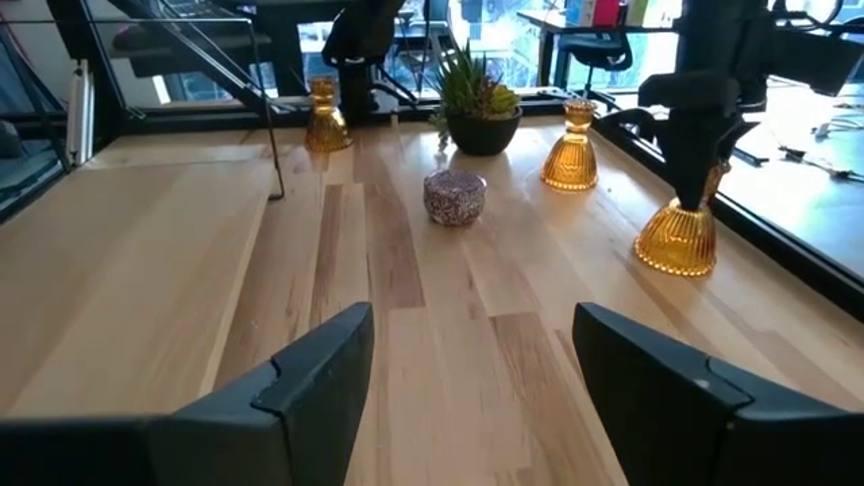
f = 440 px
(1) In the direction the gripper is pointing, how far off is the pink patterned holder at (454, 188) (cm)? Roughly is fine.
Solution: About 32 centimetres.
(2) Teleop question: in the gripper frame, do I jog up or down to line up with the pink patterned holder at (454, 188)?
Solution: Down.
